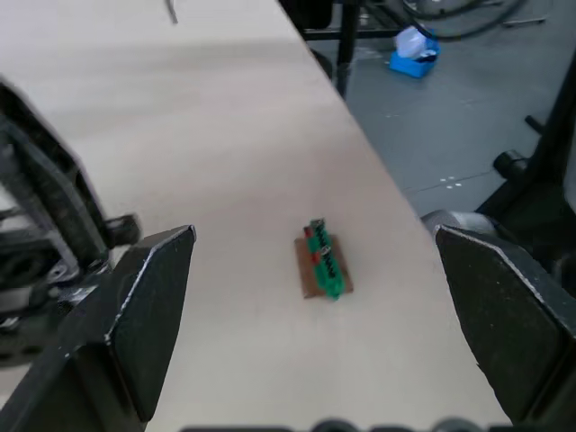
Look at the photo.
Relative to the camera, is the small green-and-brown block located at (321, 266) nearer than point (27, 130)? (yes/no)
no
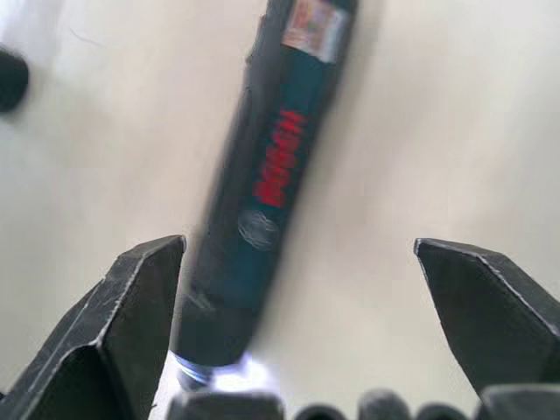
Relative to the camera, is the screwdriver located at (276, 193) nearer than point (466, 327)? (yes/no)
no
